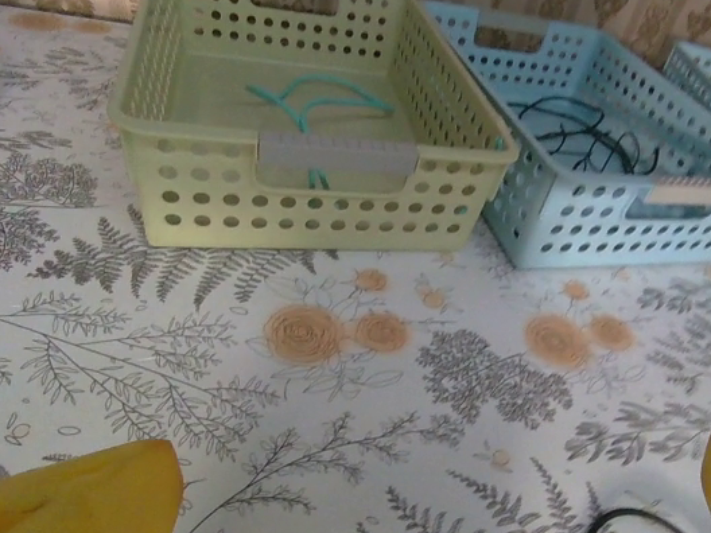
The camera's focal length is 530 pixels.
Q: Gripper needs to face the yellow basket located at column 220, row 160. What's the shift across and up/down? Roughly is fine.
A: 10 cm left, 1 cm up
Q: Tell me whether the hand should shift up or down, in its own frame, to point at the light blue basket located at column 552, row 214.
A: down
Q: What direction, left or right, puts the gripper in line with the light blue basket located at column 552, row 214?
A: right
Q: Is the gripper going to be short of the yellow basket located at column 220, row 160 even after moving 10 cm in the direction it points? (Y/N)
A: Y
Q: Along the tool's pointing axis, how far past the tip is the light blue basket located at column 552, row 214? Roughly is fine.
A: 23 cm
